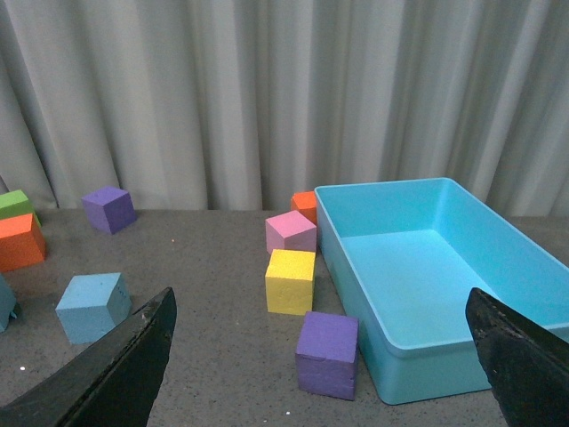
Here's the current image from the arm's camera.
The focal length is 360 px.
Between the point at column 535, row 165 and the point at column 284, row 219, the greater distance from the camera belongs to the point at column 535, row 165.
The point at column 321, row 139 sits 687 mm from the camera.
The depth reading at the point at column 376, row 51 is 589 mm.
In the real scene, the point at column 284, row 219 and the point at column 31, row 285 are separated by 396 mm, point to point.
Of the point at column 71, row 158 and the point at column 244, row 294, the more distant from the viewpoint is the point at column 71, row 158.
